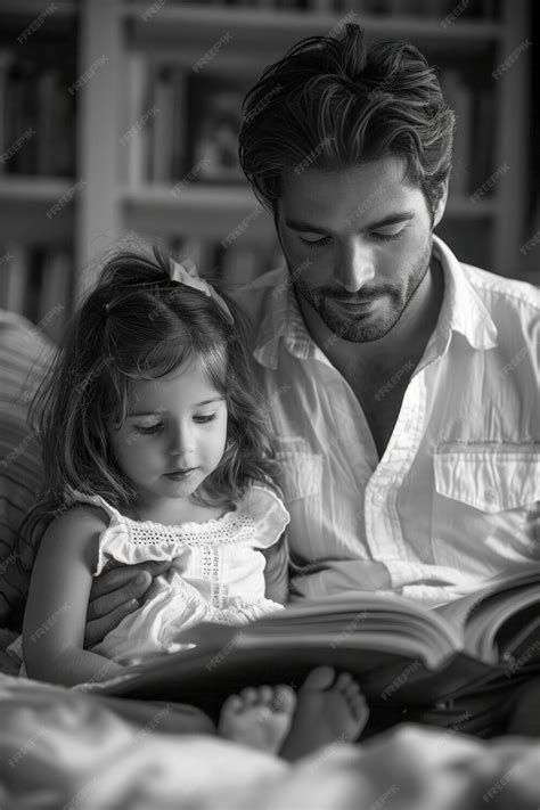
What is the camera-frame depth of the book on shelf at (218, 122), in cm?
273.8
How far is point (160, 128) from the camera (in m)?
2.70
